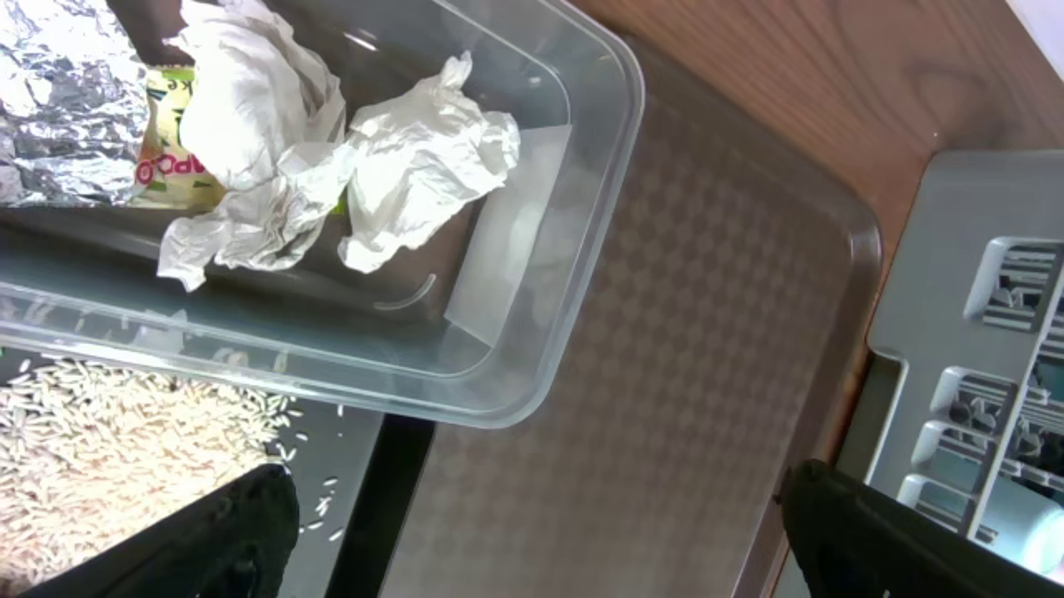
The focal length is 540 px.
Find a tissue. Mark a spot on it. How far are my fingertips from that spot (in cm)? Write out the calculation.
Where the fingertips would meet: at (530, 491), depth: about 9.5 cm
Tissue: at (434, 147), depth: about 18.5 cm
Ahead = object depth - fingertip depth = 18.5 - 9.5 = 9.0 cm
Right of the fingertips: about -3.4 cm
Down from the fingertips: about -8.6 cm
Straight-line distance = sqrt(ahead^2 + right^2 + down^2) = sqrt(9.0^2 + (-3.4)^2 + (-8.6)^2) = 12.9 cm
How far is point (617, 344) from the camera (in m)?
0.311
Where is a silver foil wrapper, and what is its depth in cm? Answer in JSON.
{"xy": [72, 68], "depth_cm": 17.2}
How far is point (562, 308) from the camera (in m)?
0.180
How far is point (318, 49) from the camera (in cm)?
21.6
